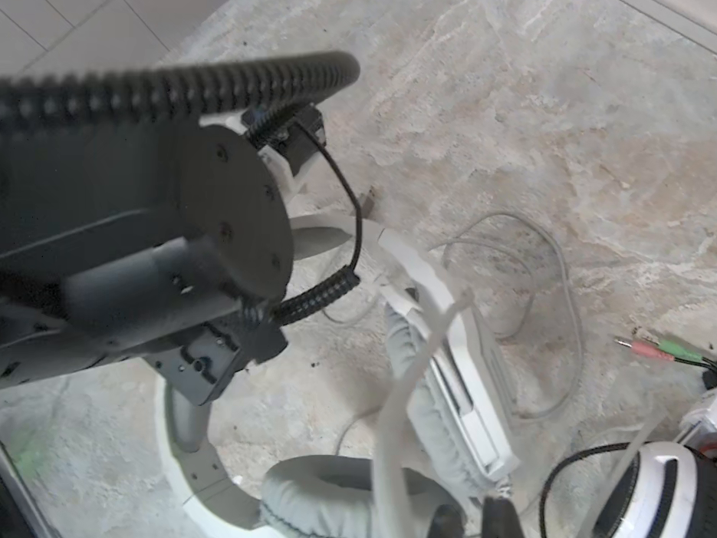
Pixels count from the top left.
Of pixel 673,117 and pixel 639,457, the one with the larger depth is pixel 673,117.
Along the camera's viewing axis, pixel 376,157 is 529mm out.
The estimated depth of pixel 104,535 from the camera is 493mm.
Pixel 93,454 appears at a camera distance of 521mm.
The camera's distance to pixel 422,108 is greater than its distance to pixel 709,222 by 132mm.
